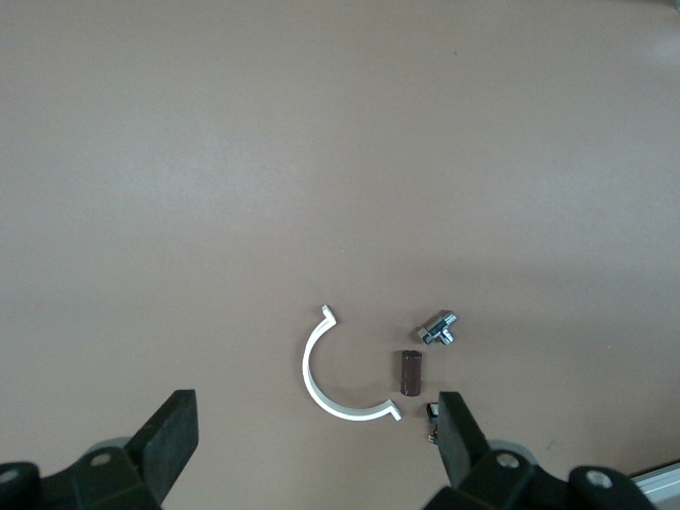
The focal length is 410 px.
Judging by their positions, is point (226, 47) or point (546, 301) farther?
point (546, 301)

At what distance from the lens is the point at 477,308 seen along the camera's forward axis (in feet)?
2.01

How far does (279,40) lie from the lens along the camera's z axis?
1.877ft

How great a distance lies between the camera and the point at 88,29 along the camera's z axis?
22.37 inches

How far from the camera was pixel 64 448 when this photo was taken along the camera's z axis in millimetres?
628

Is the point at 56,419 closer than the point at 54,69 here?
No

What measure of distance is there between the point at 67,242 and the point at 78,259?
0.094 feet

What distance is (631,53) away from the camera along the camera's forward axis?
578 millimetres

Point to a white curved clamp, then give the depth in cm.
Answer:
(312, 389), 60.3 cm

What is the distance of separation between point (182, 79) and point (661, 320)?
0.79m

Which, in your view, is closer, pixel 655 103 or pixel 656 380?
pixel 655 103

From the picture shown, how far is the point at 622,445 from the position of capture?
2.082 feet

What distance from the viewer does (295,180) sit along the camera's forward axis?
59.1cm

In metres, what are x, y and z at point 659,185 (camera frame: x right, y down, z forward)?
(0.461, -0.108, 0.596)

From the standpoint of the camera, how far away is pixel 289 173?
1.936 feet

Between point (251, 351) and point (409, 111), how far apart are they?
41.9cm

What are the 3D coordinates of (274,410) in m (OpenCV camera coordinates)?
(-0.105, 0.230, 0.624)

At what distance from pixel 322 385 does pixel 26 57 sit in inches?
24.70

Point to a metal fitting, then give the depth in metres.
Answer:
[439,328], 0.594 metres

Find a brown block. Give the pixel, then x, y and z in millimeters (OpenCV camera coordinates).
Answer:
[409,371], at (97, 163, 602)
